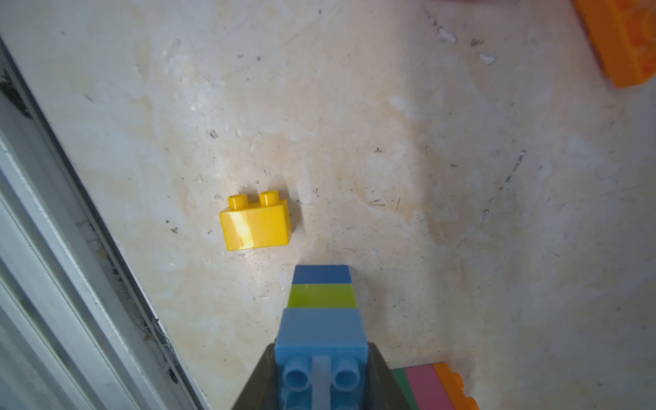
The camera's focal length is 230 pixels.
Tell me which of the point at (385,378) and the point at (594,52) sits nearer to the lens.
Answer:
point at (385,378)
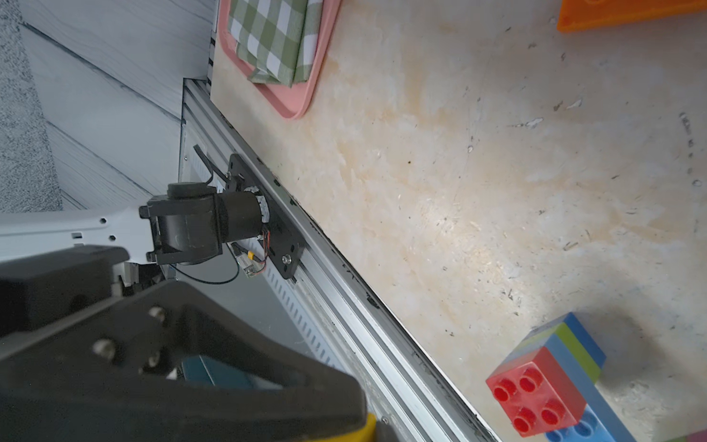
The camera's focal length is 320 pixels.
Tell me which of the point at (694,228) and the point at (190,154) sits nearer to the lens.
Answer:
point at (694,228)
